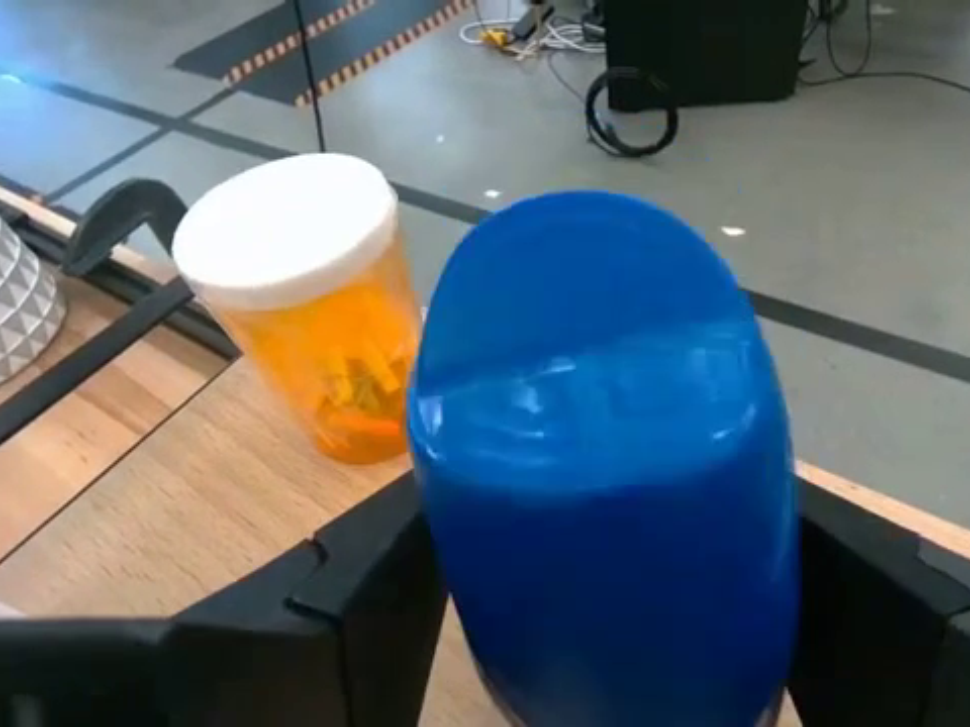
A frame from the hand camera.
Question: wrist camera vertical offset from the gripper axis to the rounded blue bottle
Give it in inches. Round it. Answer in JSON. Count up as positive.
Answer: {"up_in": 1}

